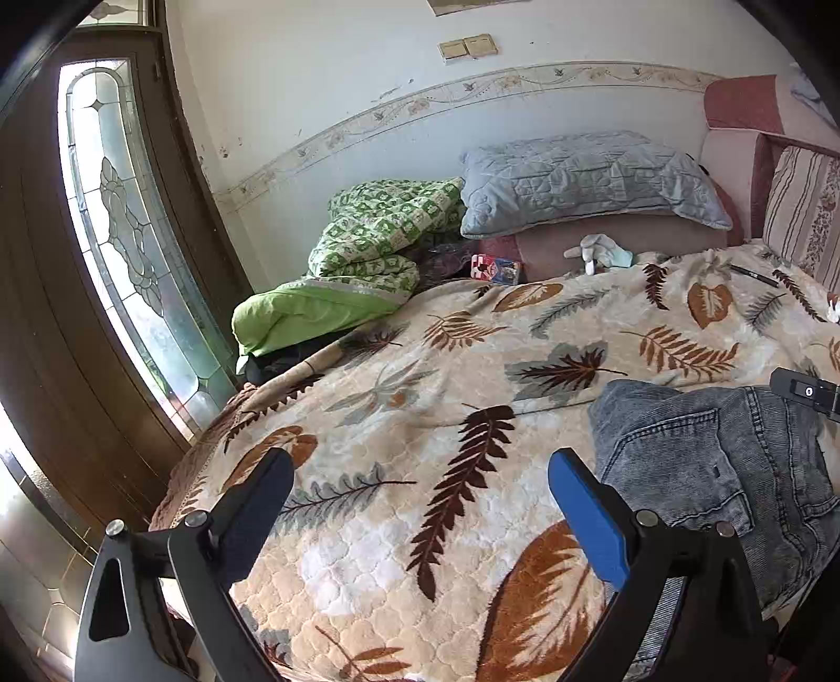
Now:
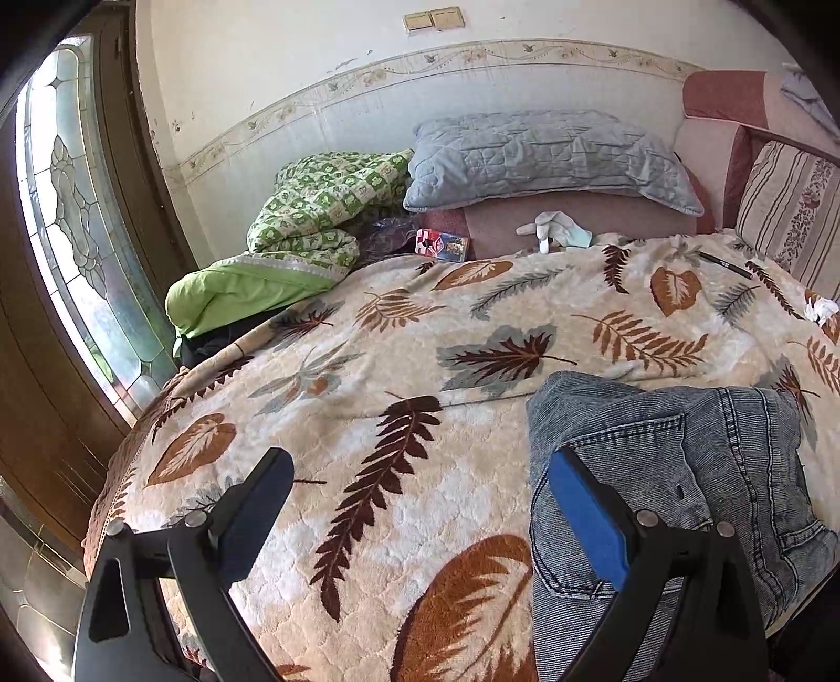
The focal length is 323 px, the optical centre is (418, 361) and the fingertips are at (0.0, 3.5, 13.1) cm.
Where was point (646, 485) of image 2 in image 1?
[689, 468]
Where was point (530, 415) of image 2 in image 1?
[593, 418]
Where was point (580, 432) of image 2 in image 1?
[636, 427]
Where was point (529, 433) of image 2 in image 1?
[592, 432]
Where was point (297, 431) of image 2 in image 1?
[385, 439]
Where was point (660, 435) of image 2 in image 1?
[699, 426]
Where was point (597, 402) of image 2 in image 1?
[648, 402]
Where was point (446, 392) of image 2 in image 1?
[518, 402]
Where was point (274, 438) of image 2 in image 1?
[361, 446]
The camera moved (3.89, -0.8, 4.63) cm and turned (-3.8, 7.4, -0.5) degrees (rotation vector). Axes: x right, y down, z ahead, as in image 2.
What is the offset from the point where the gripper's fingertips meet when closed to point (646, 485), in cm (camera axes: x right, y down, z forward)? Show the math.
Match in image 1: (689, 468)
Lens distortion: too large to triangulate
Depth by eye ≈ 15.6 cm
Right of the camera ≈ 14.4 cm
Down from the camera ≈ 7.9 cm
Offset = (right, down, depth) - fingertips = (14.4, 7.9, 15.6) - (0.0, 3.5, 13.1) = (14.4, 4.4, 2.5) cm
Between the fingers? no
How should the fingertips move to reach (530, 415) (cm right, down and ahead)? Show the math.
Match in image 1: (593, 418)
Lens distortion: too large to triangulate
Depth by eye ≈ 25.8 cm
Right of the camera ≈ 9.4 cm
Down from the camera ≈ 4.6 cm
Offset = (right, down, depth) - fingertips = (9.4, 4.6, 25.8) - (0.0, 3.5, 13.1) = (9.4, 1.1, 12.7) cm
Between the fingers? no
